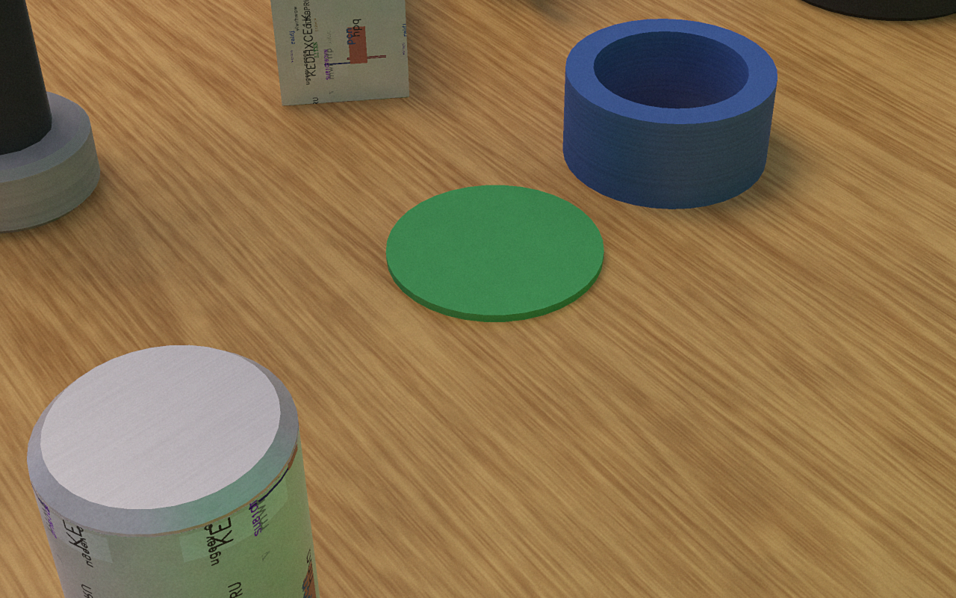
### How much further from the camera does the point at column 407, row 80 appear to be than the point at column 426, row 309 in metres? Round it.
0.14

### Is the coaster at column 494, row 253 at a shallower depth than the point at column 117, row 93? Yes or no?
Yes

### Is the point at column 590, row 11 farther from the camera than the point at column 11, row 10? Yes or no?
Yes

